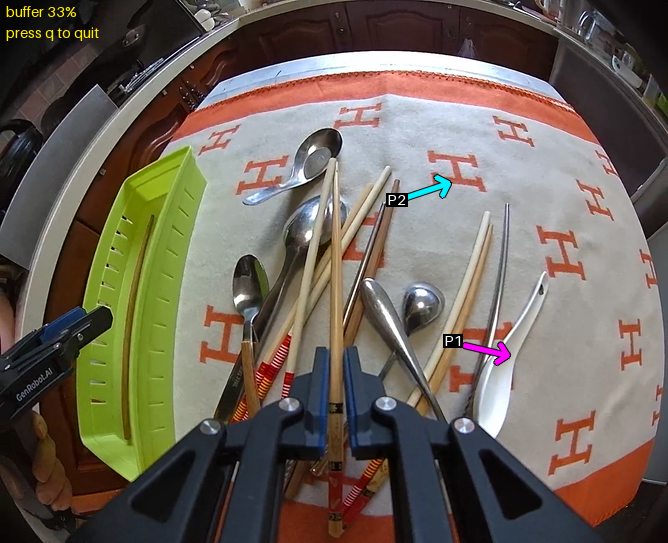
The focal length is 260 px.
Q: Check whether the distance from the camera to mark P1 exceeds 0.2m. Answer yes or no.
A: No
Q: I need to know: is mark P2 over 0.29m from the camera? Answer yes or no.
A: No
